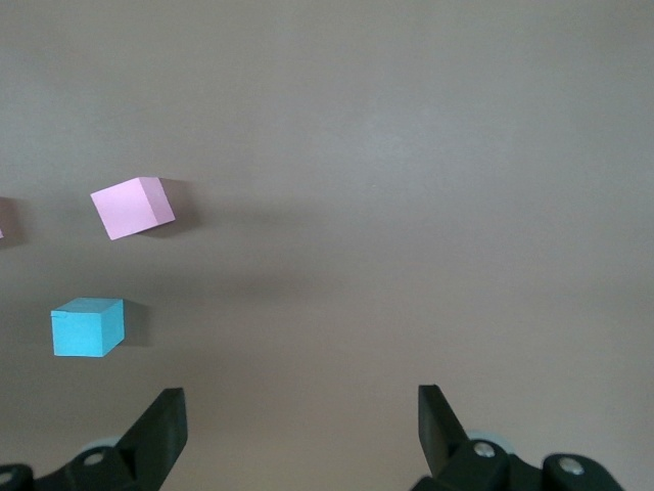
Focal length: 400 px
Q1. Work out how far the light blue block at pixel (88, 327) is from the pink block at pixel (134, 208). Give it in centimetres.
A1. approximately 16.4 cm

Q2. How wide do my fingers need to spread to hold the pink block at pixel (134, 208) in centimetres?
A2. approximately 8.0 cm

